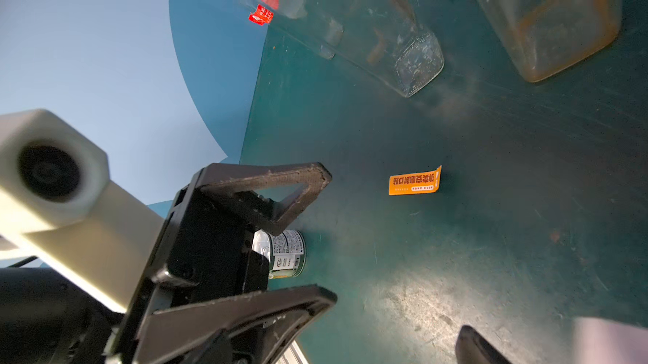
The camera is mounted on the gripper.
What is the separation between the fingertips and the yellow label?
Approximately 198 mm.
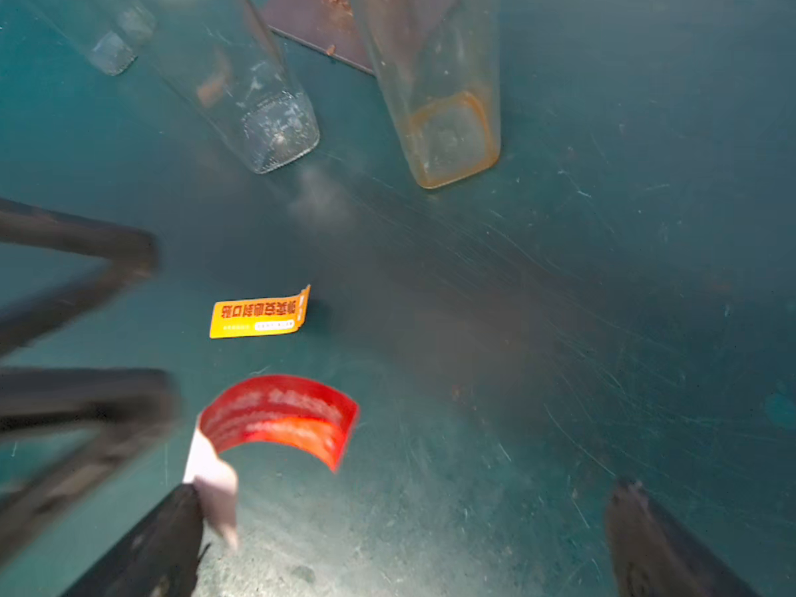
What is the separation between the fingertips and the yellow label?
Approximately 190 mm.
